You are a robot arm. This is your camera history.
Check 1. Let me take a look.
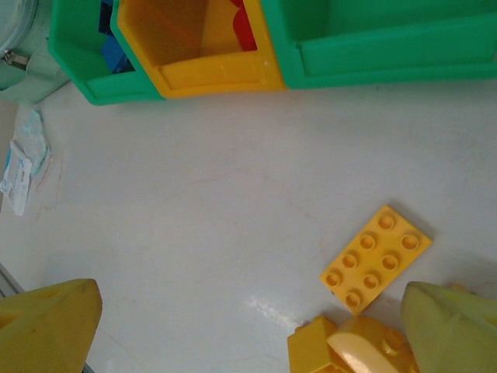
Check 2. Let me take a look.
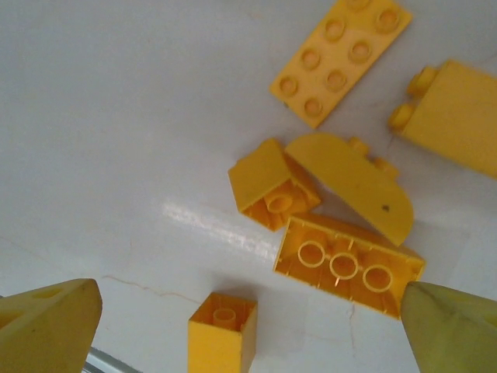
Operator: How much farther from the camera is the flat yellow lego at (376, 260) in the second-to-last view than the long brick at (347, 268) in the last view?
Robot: 1.2 inches
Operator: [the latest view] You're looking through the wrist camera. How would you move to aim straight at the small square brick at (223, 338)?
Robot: 0.6 inches left; 2.9 inches down
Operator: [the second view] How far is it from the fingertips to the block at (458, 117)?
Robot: 3.9 inches
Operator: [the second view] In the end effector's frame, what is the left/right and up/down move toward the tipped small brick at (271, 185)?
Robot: 0.4 inches right; 0.4 inches up
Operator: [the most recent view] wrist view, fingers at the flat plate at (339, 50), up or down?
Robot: up
